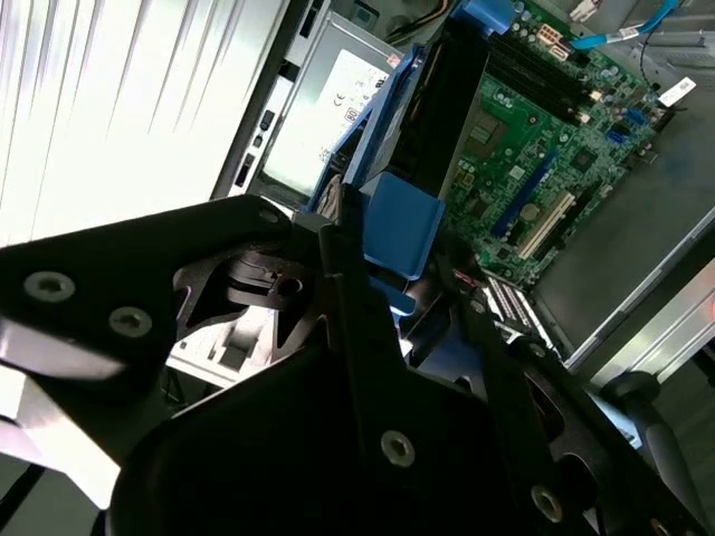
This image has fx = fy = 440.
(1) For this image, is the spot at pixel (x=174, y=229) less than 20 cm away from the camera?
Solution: yes
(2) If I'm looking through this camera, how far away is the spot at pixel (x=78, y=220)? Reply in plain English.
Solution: The depth of the spot at pixel (x=78, y=220) is 52.7 cm.
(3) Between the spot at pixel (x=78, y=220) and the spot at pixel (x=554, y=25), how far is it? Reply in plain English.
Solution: The real-world distance between the spot at pixel (x=554, y=25) and the spot at pixel (x=78, y=220) is approximately 55.8 cm.
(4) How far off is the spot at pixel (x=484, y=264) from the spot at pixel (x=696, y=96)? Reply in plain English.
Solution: From the spot at pixel (x=696, y=96) to the spot at pixel (x=484, y=264) it is 25.9 cm.
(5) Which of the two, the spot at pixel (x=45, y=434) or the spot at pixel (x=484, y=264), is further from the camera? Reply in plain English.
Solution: Between the spot at pixel (x=45, y=434) and the spot at pixel (x=484, y=264), the one lying at greater depth is the spot at pixel (x=484, y=264).
